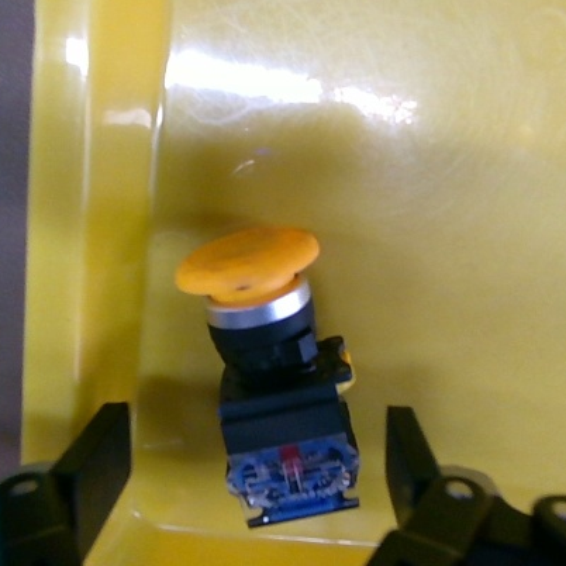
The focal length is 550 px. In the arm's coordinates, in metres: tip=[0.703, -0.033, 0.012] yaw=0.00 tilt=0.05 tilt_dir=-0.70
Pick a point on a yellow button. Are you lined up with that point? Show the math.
Yellow button: pixel (265, 370)
Where the gripper would land: (261, 428)
Gap right in the picture ≈ 0.001 m
Gap up in the picture ≈ 0.024 m
Picture right, in the arm's axes = (cos(yaw), sin(yaw)) = (cos(0.00), sin(0.00)) = (1.000, 0.000)
Picture up, in the arm's axes = (-sin(yaw), cos(yaw)) = (0.000, 1.000)
Move = gap right * picture right + gap up * picture up = 0.001 * (1.000, 0.000) + 0.024 * (0.000, 1.000) = (0.001, 0.024) m
New position = tip + move = (0.703, -0.033) + (0.001, 0.024) = (0.704, -0.009) m
Length of the move = sqrt(0.001^2 + 0.024^2) = 0.024 m
Lined up (within 0.02 m)? 0.024 >= 0.02, so no
